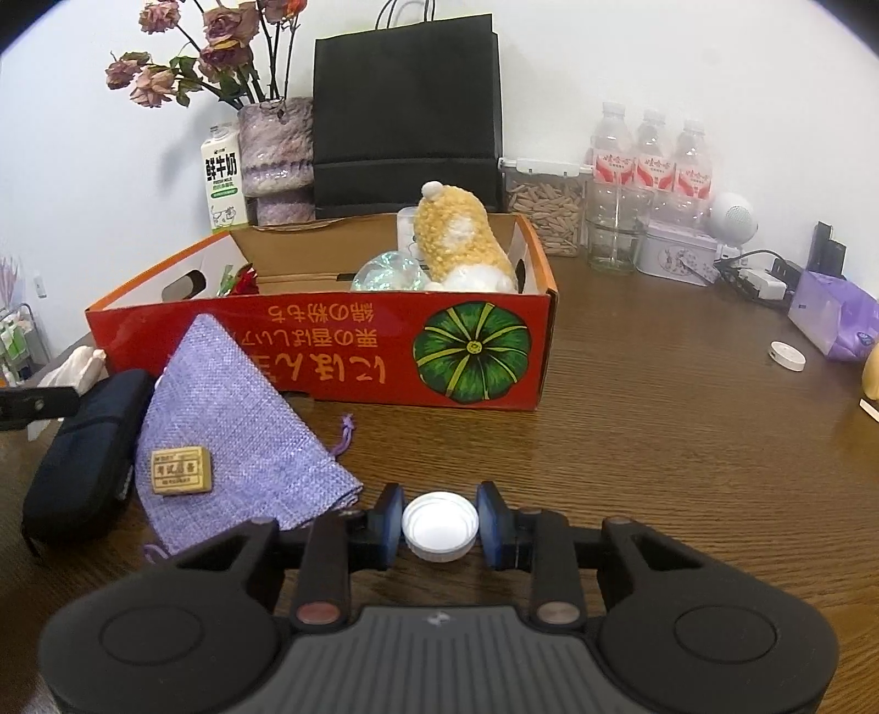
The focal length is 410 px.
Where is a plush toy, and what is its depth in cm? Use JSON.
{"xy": [465, 258], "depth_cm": 26.5}
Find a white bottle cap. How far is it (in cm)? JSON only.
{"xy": [440, 524], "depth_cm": 12.0}
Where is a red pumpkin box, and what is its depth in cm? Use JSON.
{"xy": [324, 340], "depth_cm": 21.2}
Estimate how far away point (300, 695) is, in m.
0.038
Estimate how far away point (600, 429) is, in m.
0.217
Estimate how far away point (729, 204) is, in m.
0.430
